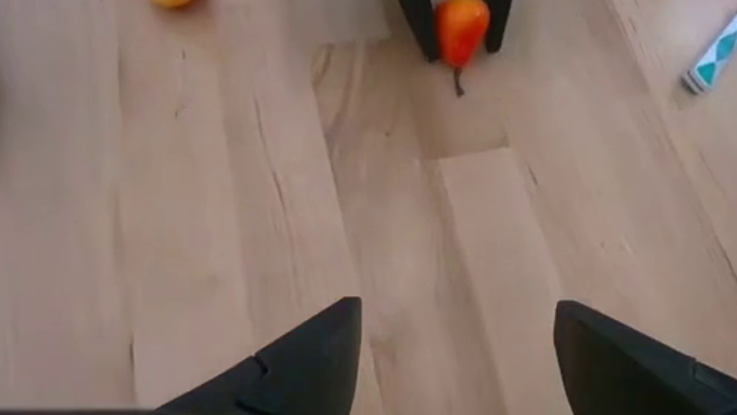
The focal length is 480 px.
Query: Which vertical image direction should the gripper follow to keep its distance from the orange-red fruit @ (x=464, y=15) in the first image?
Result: down
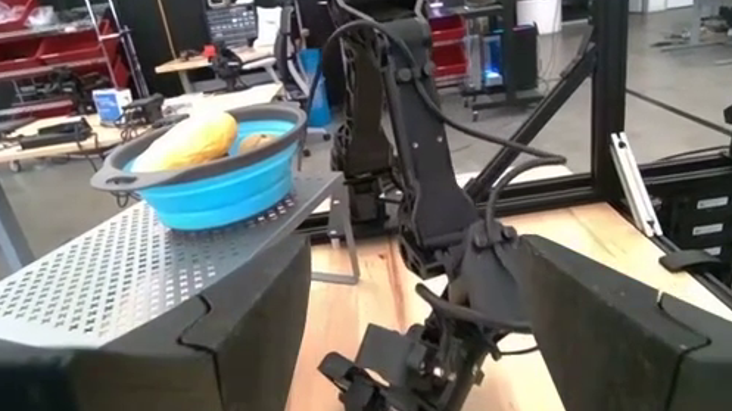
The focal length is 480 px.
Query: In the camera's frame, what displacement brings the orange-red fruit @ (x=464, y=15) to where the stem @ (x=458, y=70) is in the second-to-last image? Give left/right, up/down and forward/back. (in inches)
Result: left: 0; down: 1; forward: 1
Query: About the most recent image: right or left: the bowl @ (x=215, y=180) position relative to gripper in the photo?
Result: left
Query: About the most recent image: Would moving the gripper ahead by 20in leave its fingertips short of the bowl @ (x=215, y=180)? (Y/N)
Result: N
